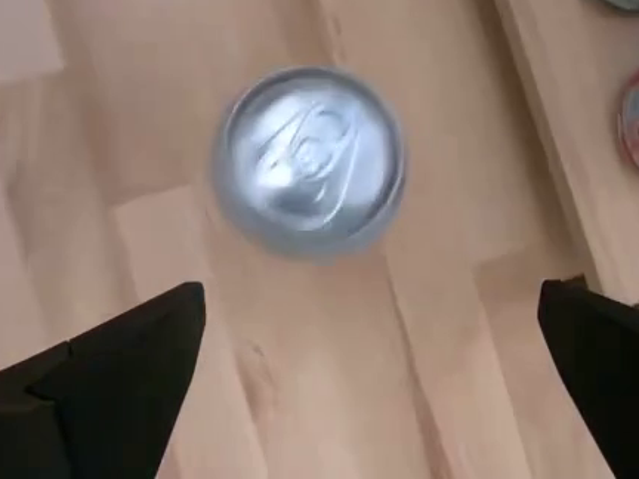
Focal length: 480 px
How far do the fingertips need to slide left or right to match up with the canned beverage @ 311,148? [centimeters] 1.7 cm to the left.
Measure how far the canned beverage @ 311,148 sits above or below the gripper's centerline in the wrist view. [centimeters] 2.5 cm up.
How far away along the pointing direction is the canned beverage @ 311,148 from the gripper fingertips? [centimeters] 4.2 cm.
